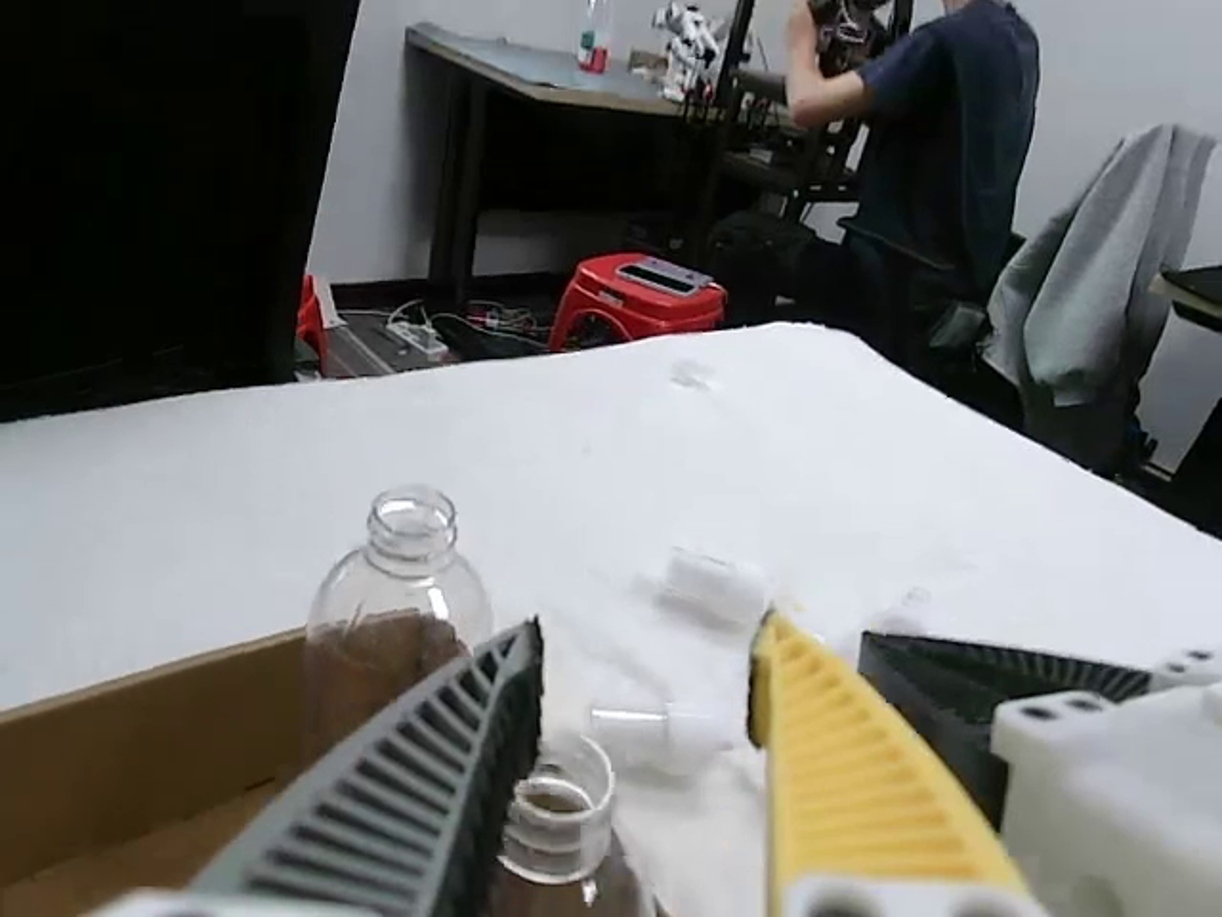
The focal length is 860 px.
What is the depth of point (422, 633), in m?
0.190
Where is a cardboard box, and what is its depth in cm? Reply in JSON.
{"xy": [134, 774], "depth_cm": 21.4}
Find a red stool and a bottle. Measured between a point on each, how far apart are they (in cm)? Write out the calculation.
Red stool: pixel (621, 297), depth ≈ 155.7 cm
Bottle: pixel (401, 606), depth ≈ 18.6 cm
Offset across the image ≈ 33.2 cm
Depth offset = 155.7 - 18.6 = 137.1 cm
Total distance = √(offset across the image² + depth offset²) = √(33.2² + 137.1²) = 141.1 cm
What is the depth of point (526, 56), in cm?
196.3
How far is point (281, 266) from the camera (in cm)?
57.7
